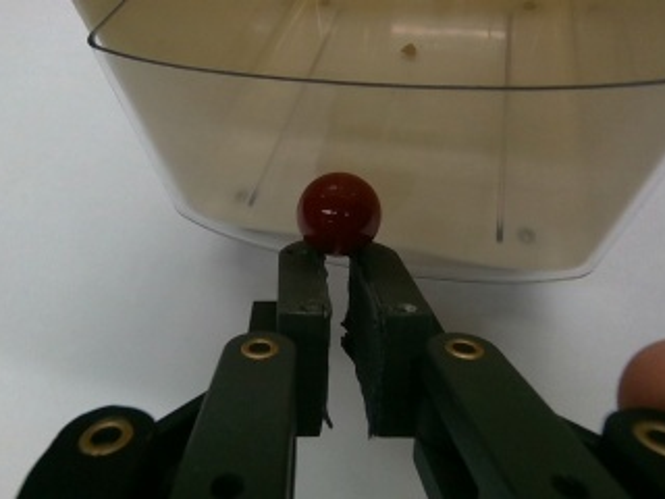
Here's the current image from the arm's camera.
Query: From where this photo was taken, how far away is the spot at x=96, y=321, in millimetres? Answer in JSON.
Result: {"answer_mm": 158}
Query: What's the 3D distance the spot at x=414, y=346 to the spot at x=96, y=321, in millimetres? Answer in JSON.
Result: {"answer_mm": 130}
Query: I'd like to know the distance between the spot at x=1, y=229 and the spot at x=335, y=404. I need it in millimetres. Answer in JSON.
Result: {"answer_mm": 164}
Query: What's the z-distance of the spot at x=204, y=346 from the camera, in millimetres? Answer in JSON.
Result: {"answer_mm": 150}
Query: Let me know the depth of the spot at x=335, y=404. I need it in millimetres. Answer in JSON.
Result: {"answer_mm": 136}
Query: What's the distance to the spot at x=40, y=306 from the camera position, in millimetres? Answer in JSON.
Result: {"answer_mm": 164}
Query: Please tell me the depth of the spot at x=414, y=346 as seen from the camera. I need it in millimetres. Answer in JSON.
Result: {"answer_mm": 76}
